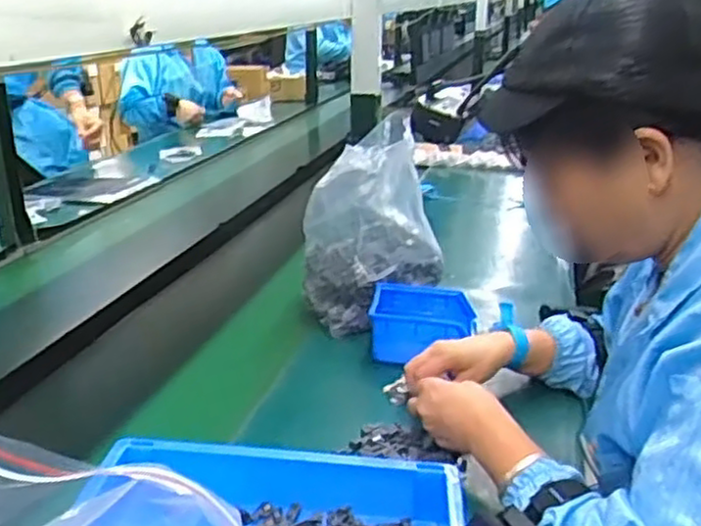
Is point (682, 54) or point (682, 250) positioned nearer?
point (682, 54)

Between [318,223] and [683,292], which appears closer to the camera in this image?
[683,292]

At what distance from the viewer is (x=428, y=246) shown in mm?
1078

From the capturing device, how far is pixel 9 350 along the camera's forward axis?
1.569m

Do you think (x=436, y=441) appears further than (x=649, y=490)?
Yes

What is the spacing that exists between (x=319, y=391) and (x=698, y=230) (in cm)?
45.9

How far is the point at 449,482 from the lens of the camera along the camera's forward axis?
63.5 centimetres

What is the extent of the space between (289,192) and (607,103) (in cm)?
126.5

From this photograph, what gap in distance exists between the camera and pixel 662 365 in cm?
56.3

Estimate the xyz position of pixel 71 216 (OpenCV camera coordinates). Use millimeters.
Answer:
(-676, -112, 1762)

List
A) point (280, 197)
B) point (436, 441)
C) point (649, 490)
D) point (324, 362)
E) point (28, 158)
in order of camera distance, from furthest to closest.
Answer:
point (28, 158) → point (280, 197) → point (324, 362) → point (436, 441) → point (649, 490)

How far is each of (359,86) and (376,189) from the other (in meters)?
0.164

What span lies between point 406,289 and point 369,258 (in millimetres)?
75

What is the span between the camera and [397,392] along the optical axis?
2.949ft

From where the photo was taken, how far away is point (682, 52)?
56.9cm

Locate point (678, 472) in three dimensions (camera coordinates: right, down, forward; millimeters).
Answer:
(232, 149, 535)

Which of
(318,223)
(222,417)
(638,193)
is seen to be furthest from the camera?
(318,223)

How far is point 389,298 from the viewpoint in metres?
1.028

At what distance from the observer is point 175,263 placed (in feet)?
4.406

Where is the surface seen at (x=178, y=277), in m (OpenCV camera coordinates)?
(-0.319, 0.027, 1.359)

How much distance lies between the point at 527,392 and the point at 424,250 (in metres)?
0.261

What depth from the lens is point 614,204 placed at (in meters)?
0.637

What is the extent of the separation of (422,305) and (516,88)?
17.83 inches
